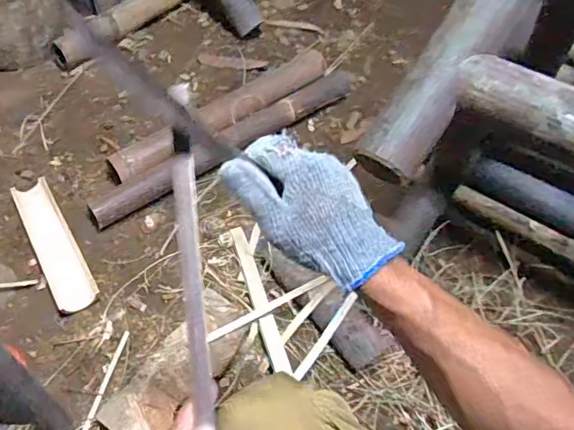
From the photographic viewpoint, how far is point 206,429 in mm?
321

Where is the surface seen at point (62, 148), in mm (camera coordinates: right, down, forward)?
(-522, -156, 1131)

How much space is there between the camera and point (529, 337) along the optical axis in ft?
3.168

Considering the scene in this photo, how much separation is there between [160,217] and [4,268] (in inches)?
12.90

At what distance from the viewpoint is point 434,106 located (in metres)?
0.585

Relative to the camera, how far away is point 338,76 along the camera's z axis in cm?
130.4

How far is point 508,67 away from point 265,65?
33.30 inches

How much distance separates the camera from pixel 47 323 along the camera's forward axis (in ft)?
2.821

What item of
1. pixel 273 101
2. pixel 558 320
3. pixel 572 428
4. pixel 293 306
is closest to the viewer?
pixel 572 428

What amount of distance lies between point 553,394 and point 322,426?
0.163 metres

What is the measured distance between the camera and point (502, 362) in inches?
15.62

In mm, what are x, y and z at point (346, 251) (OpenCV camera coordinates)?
(41, 28, 394)

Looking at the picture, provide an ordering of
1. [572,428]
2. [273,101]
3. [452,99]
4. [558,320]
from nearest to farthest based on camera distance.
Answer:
[572,428] → [452,99] → [558,320] → [273,101]

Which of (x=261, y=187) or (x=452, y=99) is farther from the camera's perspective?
(x=452, y=99)

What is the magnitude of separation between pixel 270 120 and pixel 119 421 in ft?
2.432

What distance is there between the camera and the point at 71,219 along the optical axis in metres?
1.023

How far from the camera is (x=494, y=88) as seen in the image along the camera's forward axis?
57.5 cm

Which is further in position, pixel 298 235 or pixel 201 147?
pixel 201 147

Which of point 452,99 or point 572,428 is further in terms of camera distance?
point 452,99

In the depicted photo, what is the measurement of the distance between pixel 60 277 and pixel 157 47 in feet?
2.416

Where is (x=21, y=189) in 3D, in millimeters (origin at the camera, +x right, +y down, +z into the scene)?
(-588, -60, 1056)

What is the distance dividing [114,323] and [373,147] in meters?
0.568

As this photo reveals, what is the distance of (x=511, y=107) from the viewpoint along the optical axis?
56.6 cm
